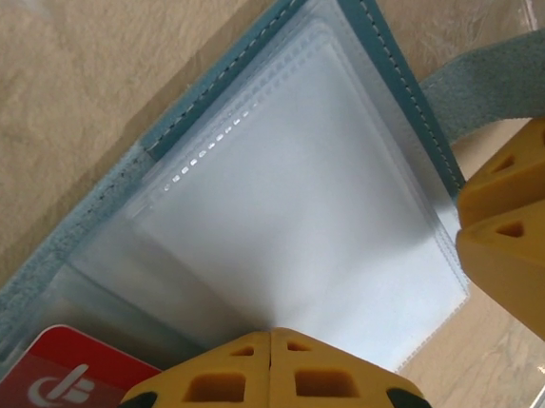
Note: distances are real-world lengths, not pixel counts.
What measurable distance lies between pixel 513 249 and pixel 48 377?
93 millimetres

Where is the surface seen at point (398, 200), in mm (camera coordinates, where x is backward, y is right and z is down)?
(-102, 34, -1)

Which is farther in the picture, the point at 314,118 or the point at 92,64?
the point at 314,118

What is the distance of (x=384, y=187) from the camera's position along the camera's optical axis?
0.325 ft

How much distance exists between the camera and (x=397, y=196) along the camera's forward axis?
0.102 meters

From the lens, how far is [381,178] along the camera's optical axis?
97 millimetres

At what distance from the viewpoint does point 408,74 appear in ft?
0.307

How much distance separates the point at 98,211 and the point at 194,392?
3.8 centimetres

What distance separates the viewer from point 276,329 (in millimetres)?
91

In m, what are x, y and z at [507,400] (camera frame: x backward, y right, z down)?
(-0.201, 0.128, 0.108)

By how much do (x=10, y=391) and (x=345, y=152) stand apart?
0.272 feet

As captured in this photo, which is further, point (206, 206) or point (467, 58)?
point (467, 58)

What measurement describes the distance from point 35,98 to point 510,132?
144mm

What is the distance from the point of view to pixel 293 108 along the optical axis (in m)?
0.080

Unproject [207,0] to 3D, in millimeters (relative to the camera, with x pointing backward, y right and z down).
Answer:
(-70, -12, -38)

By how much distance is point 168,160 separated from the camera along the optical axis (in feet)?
0.233

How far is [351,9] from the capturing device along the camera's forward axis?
0.267 feet

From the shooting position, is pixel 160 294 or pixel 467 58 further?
pixel 467 58

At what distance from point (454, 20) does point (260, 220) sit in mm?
80

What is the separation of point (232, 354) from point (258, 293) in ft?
0.053

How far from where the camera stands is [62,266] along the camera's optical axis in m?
0.066
